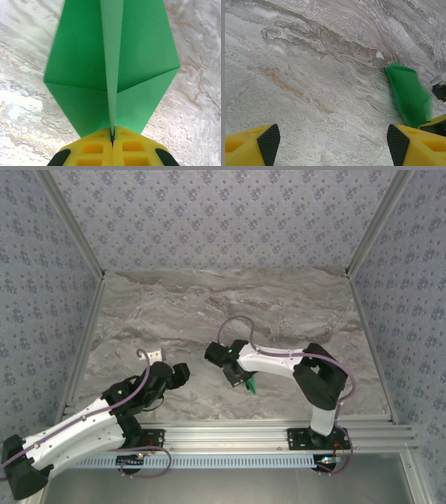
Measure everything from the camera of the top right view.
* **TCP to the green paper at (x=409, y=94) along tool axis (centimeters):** 17.8
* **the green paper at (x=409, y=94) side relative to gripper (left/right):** right
